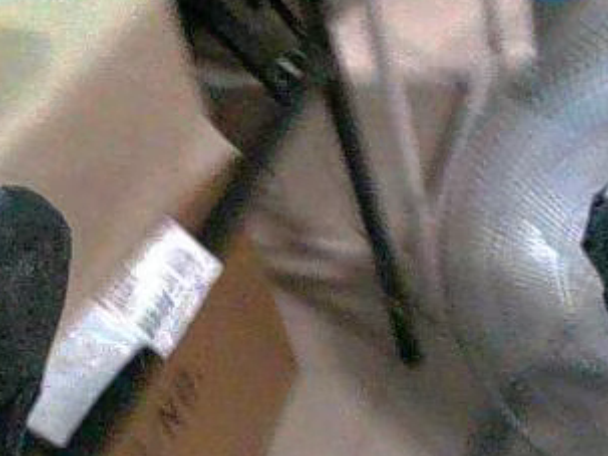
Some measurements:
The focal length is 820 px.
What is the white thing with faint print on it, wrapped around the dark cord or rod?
It looks like a white label or tag.
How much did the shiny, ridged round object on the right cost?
The photo doesn't show its price, so I can't tell.
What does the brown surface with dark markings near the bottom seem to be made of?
Probably cardboard.
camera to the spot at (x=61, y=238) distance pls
98 millimeters
